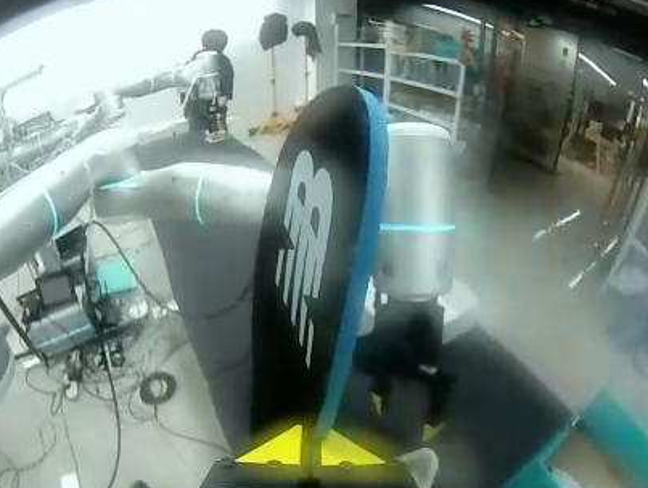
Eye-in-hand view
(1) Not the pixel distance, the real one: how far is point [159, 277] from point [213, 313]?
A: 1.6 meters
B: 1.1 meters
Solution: A
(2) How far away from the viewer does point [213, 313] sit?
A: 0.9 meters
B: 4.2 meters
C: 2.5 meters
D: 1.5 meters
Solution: A
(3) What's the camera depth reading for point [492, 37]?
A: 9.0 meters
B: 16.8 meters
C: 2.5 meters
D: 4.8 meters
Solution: C
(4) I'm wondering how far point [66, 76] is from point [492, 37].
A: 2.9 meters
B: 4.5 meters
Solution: B
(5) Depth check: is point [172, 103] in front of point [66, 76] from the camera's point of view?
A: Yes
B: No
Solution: B
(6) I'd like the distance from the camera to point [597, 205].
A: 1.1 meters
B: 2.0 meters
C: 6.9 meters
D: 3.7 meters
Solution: D
